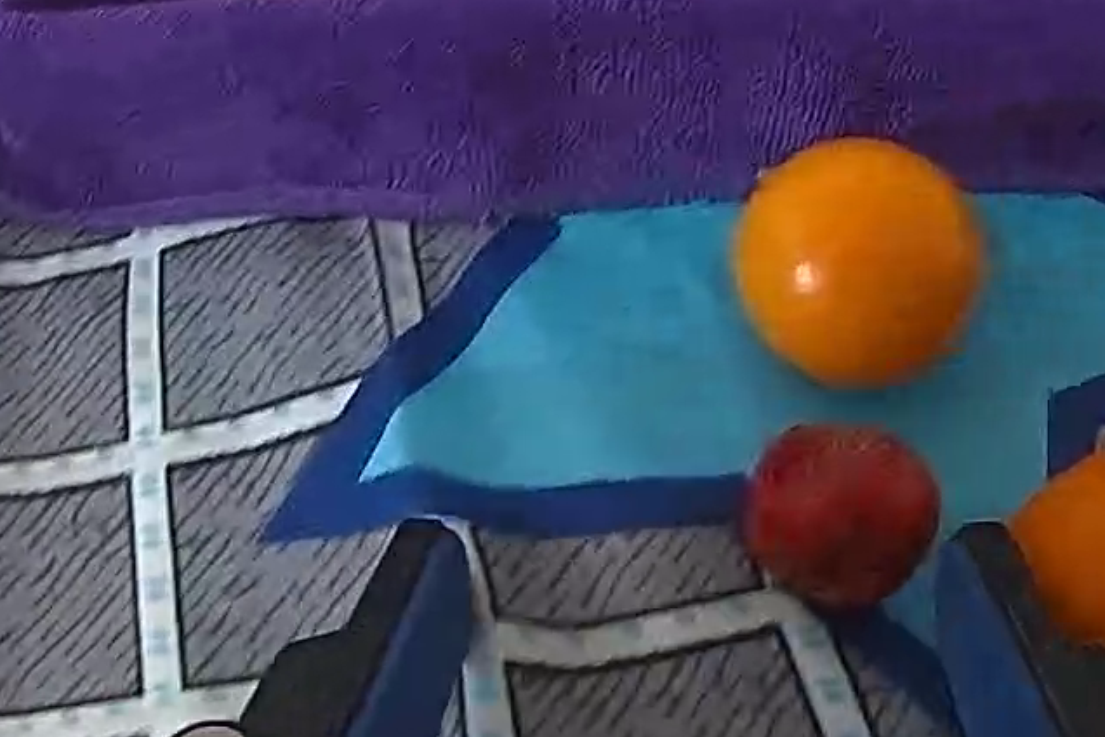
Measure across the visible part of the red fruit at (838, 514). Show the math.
Physical size ≈ 2.2 cm
Edges: (788, 590), (891, 435)
Apparent size = √((891 − 788)² + (590 − 435)²) = 186 px
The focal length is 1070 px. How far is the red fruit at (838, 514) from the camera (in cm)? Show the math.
Distance from the camera = focal length × physical size ÷ apparent size = 1070 × 2.2 ÷ 186 = 12.7 cm
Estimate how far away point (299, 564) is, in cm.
12.7
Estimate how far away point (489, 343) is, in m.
0.150
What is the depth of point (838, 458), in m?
0.125
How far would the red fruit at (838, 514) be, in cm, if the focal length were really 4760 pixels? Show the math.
Distance from the camera = focal length × physical size ÷ apparent size = 4760 × 2.2 ÷ 186 = 56.3 cm
